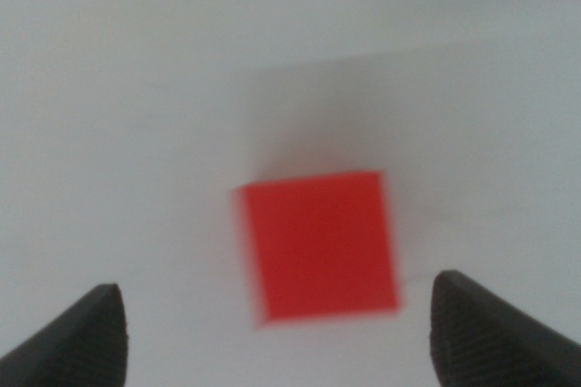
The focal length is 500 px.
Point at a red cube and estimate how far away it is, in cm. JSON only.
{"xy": [317, 220], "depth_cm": 17.7}
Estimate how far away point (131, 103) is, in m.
0.218
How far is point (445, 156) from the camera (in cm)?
21.4
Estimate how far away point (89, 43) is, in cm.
21.6
